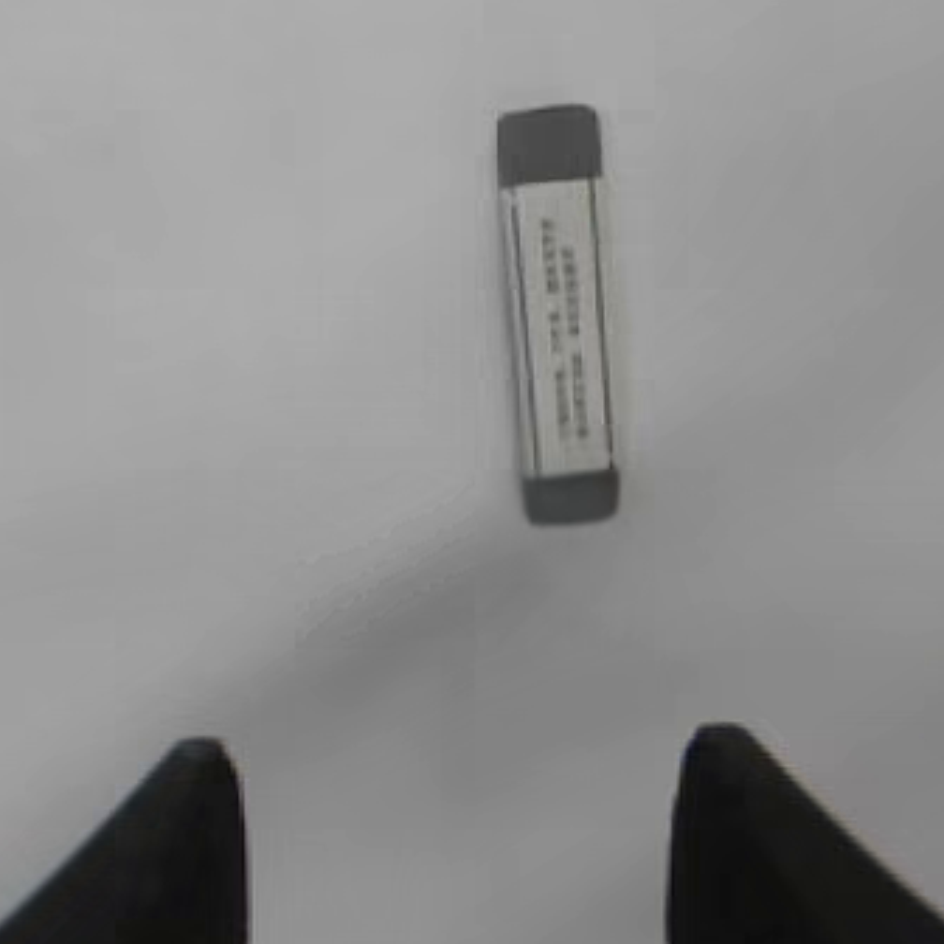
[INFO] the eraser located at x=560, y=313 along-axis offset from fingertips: 10.2 centimeters
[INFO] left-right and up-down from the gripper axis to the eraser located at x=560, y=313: 1.6 centimeters to the right, 2.1 centimeters up
